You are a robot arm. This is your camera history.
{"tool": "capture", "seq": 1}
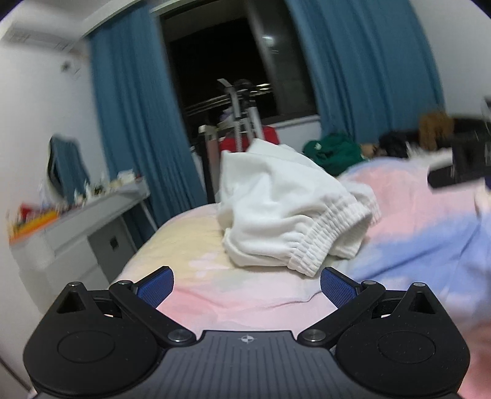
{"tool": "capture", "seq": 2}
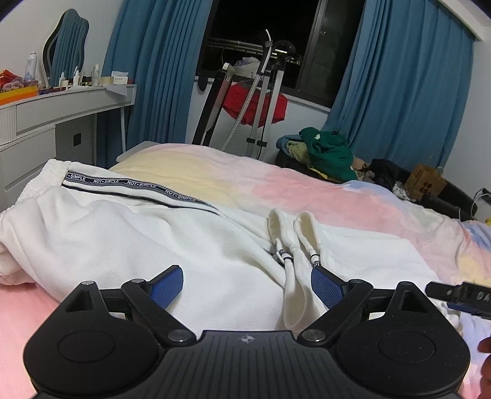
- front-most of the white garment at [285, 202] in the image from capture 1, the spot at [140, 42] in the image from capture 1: The white garment at [285, 202] in the image from capture 1
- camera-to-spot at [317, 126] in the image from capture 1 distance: 1.78 m
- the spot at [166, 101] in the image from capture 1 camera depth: 1.73 m
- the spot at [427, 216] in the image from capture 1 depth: 0.35 m
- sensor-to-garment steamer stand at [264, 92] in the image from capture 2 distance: 1.22 m
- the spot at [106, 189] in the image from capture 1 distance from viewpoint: 1.62 m
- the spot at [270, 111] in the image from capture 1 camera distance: 1.94 m
